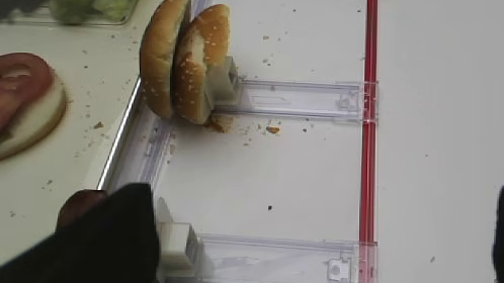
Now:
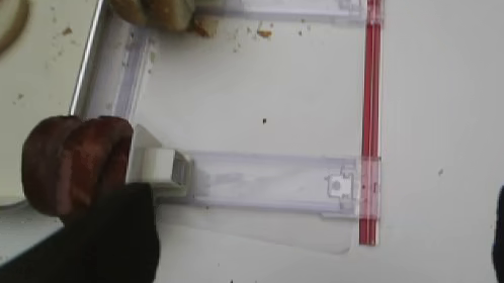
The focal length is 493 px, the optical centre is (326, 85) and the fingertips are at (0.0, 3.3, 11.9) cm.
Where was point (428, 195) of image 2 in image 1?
[422, 281]
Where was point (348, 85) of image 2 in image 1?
[347, 176]
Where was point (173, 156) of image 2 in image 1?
[188, 230]
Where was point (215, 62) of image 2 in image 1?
[227, 154]
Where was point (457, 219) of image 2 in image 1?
out of view
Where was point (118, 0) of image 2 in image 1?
[153, 91]
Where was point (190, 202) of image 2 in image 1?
out of view
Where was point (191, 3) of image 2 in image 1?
[211, 101]
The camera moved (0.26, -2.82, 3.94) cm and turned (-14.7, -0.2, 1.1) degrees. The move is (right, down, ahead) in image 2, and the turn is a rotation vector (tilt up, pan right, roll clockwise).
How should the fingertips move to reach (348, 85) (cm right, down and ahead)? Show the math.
Match in image 1: (347, 176)
Lens distortion: small
Corrected for the turn = (347, 176) rotated by (14.7, 0.2, -1.1) degrees = (349, 48)
Shift in y = 48 − 85 = -37 px
Pixels from centre = 48 − 85 = -37 px
Depth = (focal length × move down − pixels from centre × move ahead) ÷ shift = (493 × (-2.82) − (-37) × 3.94) ÷ (-37) = (-1390.26 − (-145.78)) ÷ (-37) = -1244.48 ÷ (-37) = 33.6 cm
Right of the camera = (x − centre x) × depth ÷ focal length = (348 − 326) × 33.6 ÷ 493 = 1.5 cm
Down from the camera = (y − centre y) × depth ÷ focal length = (85 − 85) × 33.6 ÷ 493 = 0.0 cm
Offset = (right, down, depth) − fingertips = (1.5, 0.0, 33.6) − (0.0, 3.3, 11.9) = (1.5, -3.3, 21.7) cm
Between the fingers? no
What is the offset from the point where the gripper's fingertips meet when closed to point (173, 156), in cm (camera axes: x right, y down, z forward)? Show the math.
Match in image 1: (188, 230)
Lens distortion: small
Corrected for the turn = (188, 230) rotated by (14.7, 0.2, -1.1) degrees = (197, 102)
Shift in y = 102 − 156 = -54 px
Pixels from centre = 102 − 85 = 17 px
Depth = (focal length × move down − pixels from centre × move ahead) ÷ shift = (493 × (-2.82) − 17 × 3.94) ÷ (-54) = (-1390.26 − 66.98) ÷ (-54) = -1457.24 ÷ (-54) = 27.0 cm
Right of the camera = (x − centre x) × depth ÷ focal length = (173 − 326) × 27.0 ÷ 493 = -8.4 cm
Down from the camera = (y − centre y) × depth ÷ focal length = (156 − 85) × 27.0 ÷ 493 = 3.9 cm
Offset = (right, down, depth) − fingertips = (-8.4, 3.9, 27.0) − (0.0, 3.3, 11.9) = (-8.4, 0.6, 15.1) cm
Between the fingers? no
